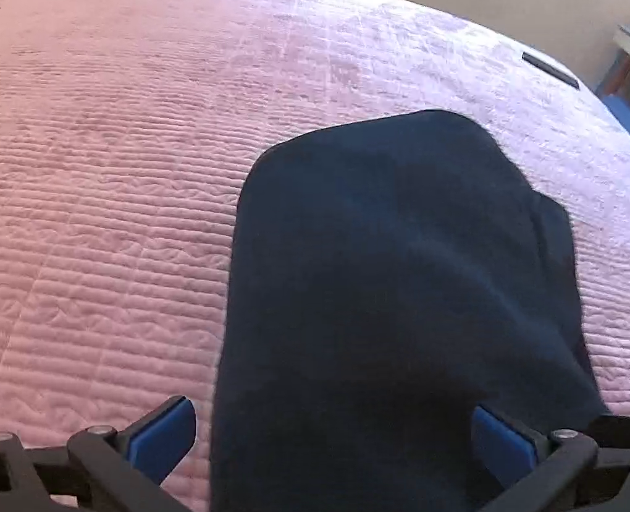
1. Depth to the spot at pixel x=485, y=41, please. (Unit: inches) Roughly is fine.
40 inches
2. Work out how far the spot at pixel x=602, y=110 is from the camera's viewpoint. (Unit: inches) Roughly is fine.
36 inches
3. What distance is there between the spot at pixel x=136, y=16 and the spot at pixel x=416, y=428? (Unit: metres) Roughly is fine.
0.74 metres
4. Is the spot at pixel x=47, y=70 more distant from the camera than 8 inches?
yes
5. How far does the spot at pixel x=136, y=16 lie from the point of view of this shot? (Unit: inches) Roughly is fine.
25 inches
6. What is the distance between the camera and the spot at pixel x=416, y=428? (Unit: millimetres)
167 millimetres
